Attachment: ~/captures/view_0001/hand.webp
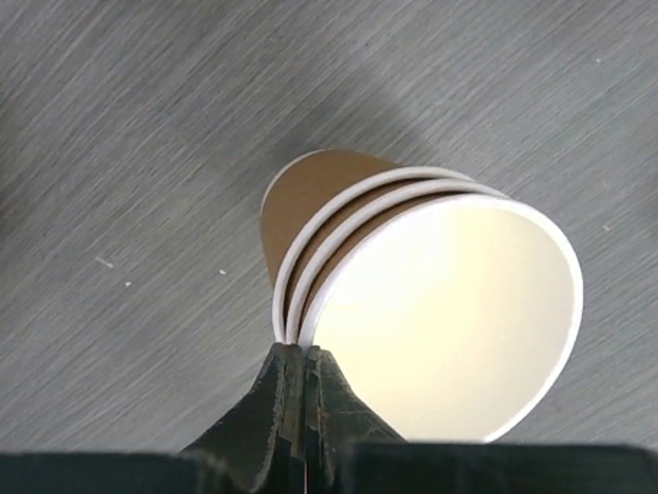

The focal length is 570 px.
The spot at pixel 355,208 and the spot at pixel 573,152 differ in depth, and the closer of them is the spot at pixel 355,208.
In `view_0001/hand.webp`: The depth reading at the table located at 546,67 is 28.0 centimetres.
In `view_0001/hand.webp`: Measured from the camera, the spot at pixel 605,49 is 27.7 centimetres away.
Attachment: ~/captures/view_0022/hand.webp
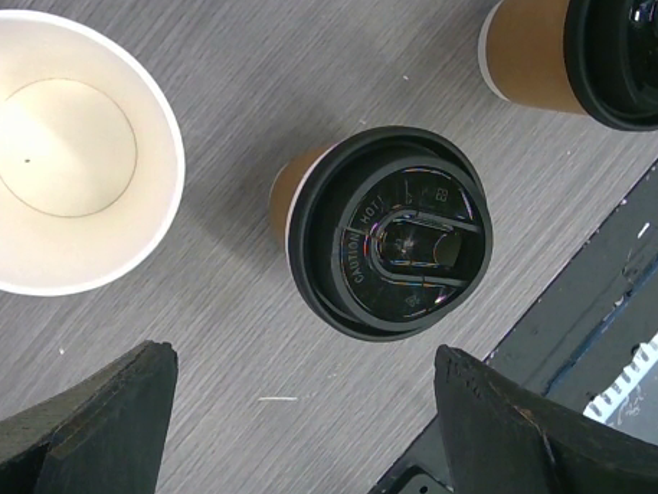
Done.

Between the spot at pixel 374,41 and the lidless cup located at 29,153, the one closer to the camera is the lidless cup located at 29,153.
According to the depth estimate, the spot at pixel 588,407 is 42.0 centimetres from the camera.
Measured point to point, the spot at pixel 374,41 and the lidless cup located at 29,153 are 18.3 centimetres apart.
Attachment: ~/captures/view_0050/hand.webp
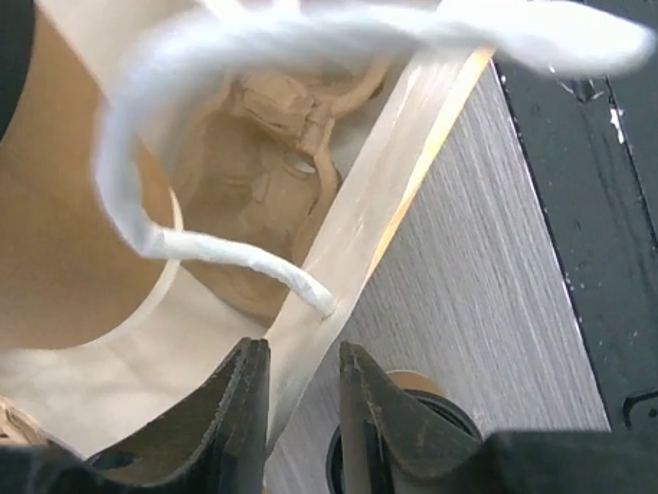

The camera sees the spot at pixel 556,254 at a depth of 38.0 centimetres.
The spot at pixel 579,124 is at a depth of 37.1 centimetres.
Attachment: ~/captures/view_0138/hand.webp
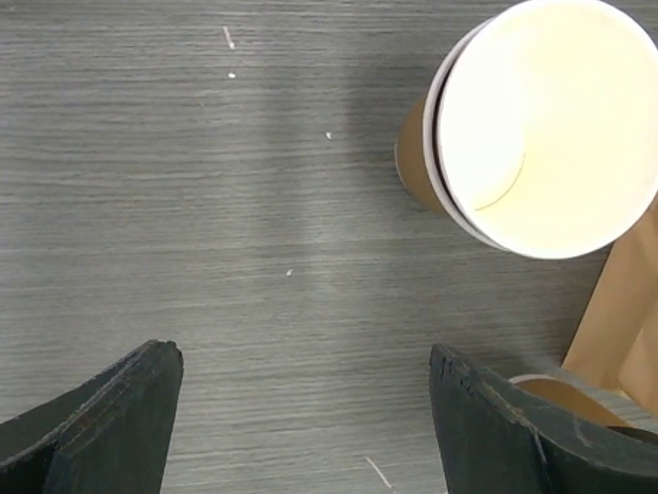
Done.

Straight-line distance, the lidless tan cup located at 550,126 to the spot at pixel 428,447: 18.2 centimetres.
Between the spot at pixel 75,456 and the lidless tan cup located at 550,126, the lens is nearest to the spot at pixel 75,456.
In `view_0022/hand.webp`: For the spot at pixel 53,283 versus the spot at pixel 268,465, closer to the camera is the spot at pixel 53,283.
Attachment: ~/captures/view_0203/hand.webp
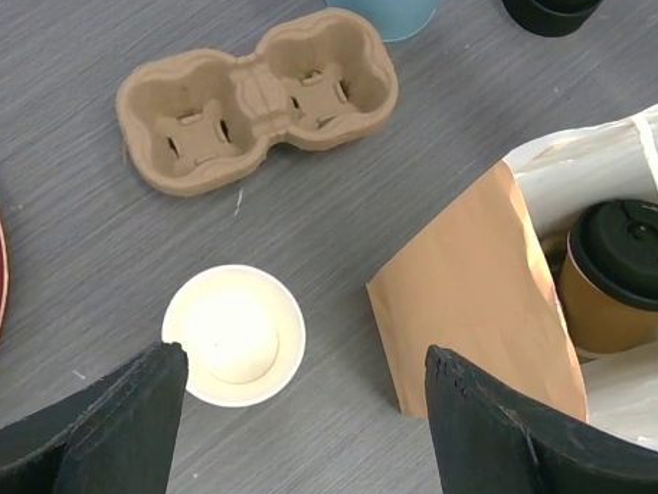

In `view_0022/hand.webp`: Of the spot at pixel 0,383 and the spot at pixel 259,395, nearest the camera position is the spot at pixel 0,383.
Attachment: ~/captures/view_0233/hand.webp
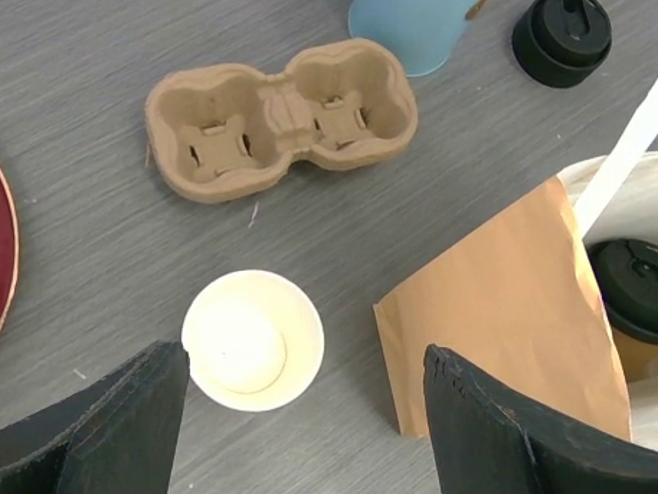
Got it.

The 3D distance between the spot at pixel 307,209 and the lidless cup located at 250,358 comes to 14.1 centimetres.
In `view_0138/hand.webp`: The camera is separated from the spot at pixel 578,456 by 7.3 centimetres.
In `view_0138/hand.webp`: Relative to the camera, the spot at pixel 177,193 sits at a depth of 28.3 centimetres.
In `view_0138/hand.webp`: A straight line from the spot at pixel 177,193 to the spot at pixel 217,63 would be 6.6 centimetres long.
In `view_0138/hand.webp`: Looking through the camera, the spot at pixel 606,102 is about 21.9 centimetres away.
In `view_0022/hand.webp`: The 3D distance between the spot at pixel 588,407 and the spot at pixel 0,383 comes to 39.3 centimetres.
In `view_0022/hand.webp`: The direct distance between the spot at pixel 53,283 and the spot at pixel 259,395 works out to 17.5 centimetres.
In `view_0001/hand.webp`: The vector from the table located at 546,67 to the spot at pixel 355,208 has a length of 17.1 centimetres.
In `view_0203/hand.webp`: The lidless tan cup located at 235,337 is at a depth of 37.6 centimetres.
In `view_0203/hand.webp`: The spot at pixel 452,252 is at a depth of 27.3 centimetres.
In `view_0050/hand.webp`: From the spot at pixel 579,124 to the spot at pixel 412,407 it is 32.7 centimetres.
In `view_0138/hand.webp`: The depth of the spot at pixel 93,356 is 28.4 centimetres.
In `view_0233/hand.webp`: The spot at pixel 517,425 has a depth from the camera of 8.8 centimetres.
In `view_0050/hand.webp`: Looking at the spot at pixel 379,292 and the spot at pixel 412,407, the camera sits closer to the spot at pixel 412,407.
